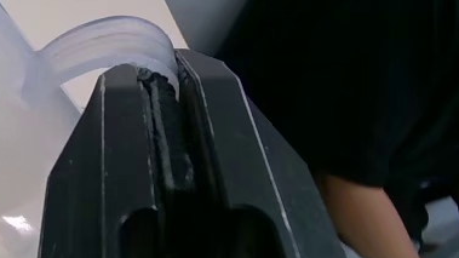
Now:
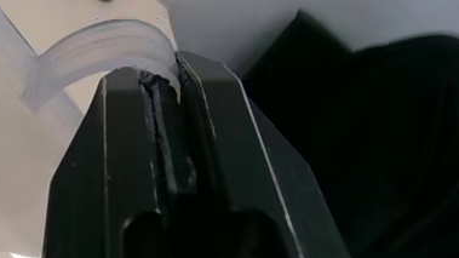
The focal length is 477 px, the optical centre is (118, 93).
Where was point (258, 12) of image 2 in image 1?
out of view
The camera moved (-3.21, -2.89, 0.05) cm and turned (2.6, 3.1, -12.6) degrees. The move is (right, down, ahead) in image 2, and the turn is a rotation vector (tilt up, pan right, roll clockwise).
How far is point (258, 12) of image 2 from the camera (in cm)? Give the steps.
Match in image 1: out of view, so can't triangulate
Estimated depth ≈ 79.8 cm
